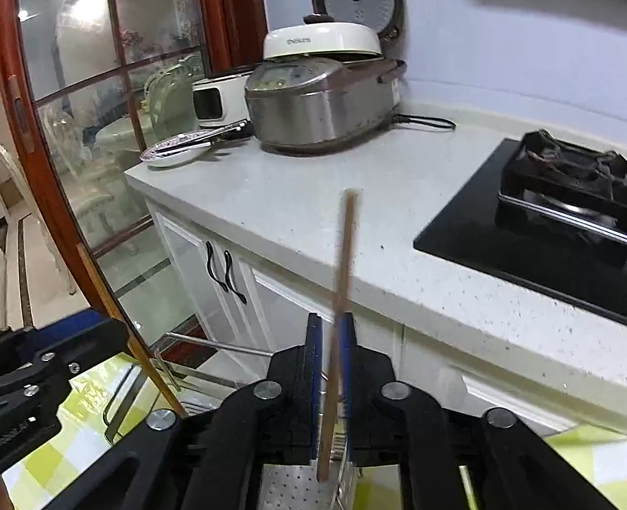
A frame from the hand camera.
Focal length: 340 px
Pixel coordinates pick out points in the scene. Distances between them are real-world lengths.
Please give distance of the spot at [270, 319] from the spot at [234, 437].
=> 58.1 centimeters.
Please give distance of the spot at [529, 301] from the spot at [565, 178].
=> 20.1 centimeters.
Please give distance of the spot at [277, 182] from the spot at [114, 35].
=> 75.8 centimeters.
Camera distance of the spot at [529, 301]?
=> 26.8 centimeters.
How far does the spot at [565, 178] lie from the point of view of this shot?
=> 33.9 centimeters.
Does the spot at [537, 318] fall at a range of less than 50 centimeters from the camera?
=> Yes.
